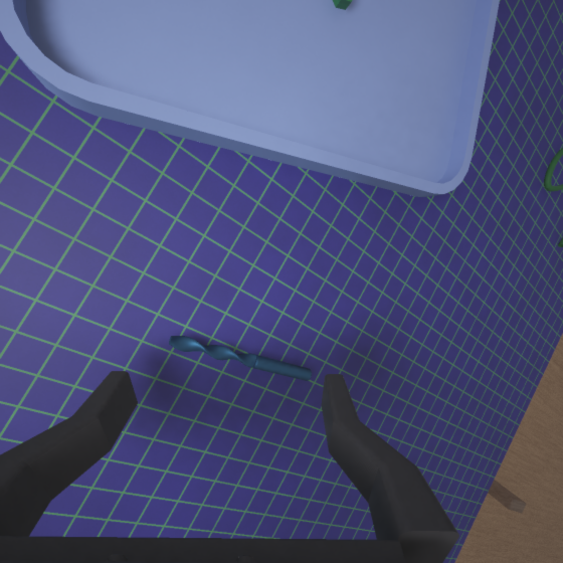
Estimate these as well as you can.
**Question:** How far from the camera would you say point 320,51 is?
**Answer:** It's about 16.7 centimetres away.

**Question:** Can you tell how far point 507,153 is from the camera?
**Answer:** Around 25.2 centimetres.

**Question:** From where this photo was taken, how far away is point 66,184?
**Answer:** Roughly 13.1 centimetres.

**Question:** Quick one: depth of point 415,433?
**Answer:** It's roughly 25.9 centimetres from the lens.

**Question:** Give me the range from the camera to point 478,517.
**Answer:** That's 189.8 centimetres.

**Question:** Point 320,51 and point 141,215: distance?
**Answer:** 14.8 centimetres or so.

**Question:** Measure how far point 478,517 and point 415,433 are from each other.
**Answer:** It's about 256.4 centimetres.

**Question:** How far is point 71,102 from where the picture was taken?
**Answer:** About 12.3 centimetres from the camera.

